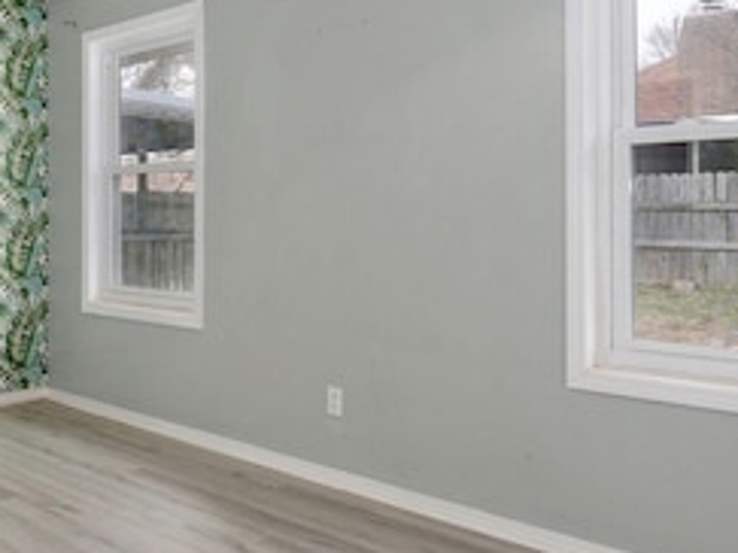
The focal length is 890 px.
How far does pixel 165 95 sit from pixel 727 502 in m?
3.18

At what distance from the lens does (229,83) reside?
4.17m

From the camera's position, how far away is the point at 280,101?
398 centimetres

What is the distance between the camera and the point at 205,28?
4261 millimetres

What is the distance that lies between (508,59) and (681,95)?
55 cm

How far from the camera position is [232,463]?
4172 millimetres

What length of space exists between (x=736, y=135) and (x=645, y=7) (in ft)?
1.71

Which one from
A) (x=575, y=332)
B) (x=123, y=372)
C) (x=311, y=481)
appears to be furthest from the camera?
(x=123, y=372)

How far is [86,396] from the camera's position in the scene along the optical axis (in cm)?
503

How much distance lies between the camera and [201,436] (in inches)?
173

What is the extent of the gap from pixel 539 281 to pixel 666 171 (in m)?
0.53

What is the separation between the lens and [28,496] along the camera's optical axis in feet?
11.4

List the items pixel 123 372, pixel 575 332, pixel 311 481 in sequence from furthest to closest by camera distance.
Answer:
pixel 123 372, pixel 311 481, pixel 575 332

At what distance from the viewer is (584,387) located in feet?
10.6

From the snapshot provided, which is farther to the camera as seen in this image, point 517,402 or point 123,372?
point 123,372

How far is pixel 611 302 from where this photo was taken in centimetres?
325

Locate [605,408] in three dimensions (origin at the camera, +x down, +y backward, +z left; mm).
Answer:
(416, -3191, -721)

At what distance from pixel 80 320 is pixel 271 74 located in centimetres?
199

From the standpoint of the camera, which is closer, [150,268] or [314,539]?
[314,539]

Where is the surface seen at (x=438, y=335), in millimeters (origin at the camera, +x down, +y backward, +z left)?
(216, -3556, -230)

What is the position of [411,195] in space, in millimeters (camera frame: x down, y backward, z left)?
(-320, -3582, -138)

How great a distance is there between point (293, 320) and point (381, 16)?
4.46 feet
